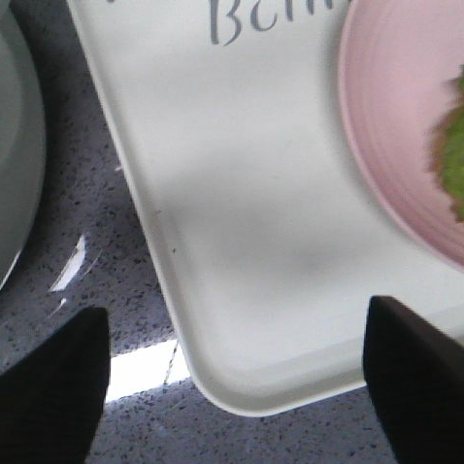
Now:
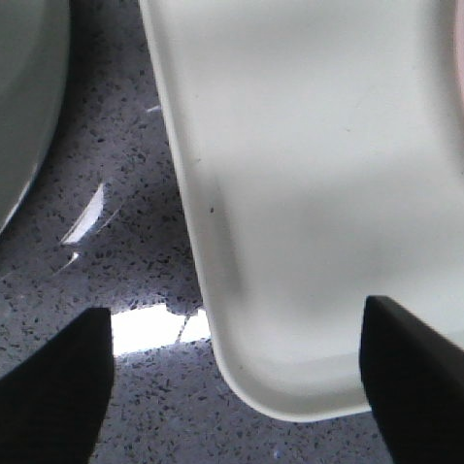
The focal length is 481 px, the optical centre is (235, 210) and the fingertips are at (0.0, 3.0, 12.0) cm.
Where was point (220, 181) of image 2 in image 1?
[178, 226]
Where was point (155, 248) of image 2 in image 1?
[131, 286]
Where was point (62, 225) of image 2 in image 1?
[51, 275]
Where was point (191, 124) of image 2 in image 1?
[150, 183]
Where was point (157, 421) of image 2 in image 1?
[146, 431]
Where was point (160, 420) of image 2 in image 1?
[149, 430]
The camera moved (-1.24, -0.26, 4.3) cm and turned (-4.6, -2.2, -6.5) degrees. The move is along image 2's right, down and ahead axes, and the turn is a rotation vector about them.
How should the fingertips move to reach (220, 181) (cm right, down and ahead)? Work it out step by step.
Same point in image 1: (178, 226)
Lens distortion: small
Without the rotation = (178, 226) rotated by (4.6, 2.2, 6.5) degrees = (197, 182)
Shift in x = 197 - 220 = -23 px
Pixels from centre = 197 - 235 = -38 px
Depth = (focal length · move right - pixels from centre · move ahead) / shift = (481 · (-1.24) - (-38) · 4.3) / (-23) = (-596.44 - (-163.4)) / (-23) = -433.04 / (-23) = 18.8 cm
Right of the camera = (x - centre x) · depth / focal length = (220 - 235) · 18.8 / 481 = -0.6 cm
Down from the camera = (y - centre y) · depth / focal length = (181 - 210) · 18.8 / 481 = -1.1 cm
From the fingertips = (right, down, depth) - fingertips = (-0.6, -1.1, 18.8) - (0.0, 3.0, 12.0) = (-0.6, -4.1, 6.8) cm
Is that point where the fingertips would close? no
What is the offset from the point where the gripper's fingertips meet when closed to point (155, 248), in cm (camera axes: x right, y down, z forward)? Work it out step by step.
Same point in image 1: (131, 286)
Lens distortion: small
Without the rotation = (131, 286) rotated by (4.6, 2.2, 6.5) degrees = (145, 235)
Shift in y = 235 - 248 = -13 px
Pixels from centre = 235 - 210 = 25 px
Depth = (focal length · move down - pixels from centre · move ahead) / shift = (481 · (-0.26) - 25 · 4.3) / (-13) = (-125.06 - 107.5) / (-13) = -232.56 / (-13) = 17.9 cm
Right of the camera = (x - centre x) · depth / focal length = (155 - 235) · 17.9 / 481 = -3.0 cm
Down from the camera = (y - centre y) · depth / focal length = (248 - 210) · 17.9 / 481 = 1.4 cm
From the fingertips = (right, down, depth) - fingertips = (-3.0, 1.4, 17.9) - (0.0, 3.0, 12.0) = (-3.0, -1.6, 5.9) cm
Is that point where the fingertips would close? no
